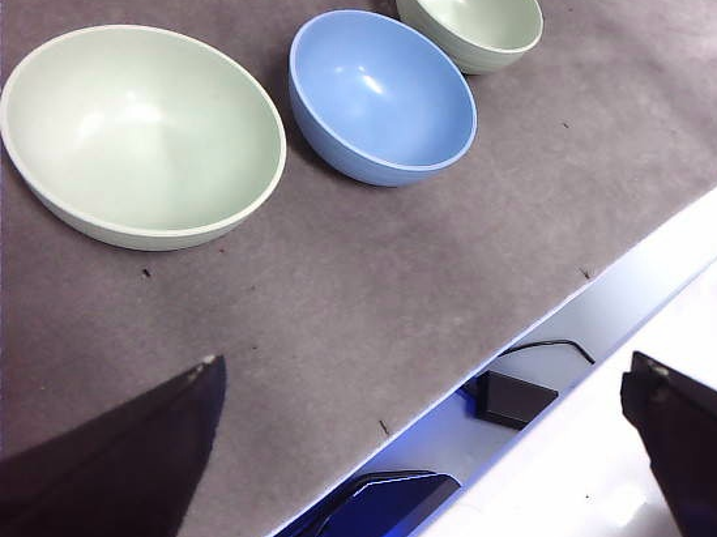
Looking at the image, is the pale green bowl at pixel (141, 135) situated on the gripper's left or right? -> left
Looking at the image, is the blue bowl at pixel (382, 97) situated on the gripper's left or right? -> left
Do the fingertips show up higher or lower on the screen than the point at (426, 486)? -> higher
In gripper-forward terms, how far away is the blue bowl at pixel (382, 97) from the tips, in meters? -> 0.366 meters
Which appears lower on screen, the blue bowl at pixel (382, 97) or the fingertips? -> the fingertips
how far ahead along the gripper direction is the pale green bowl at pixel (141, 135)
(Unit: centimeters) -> 24.8 centimeters
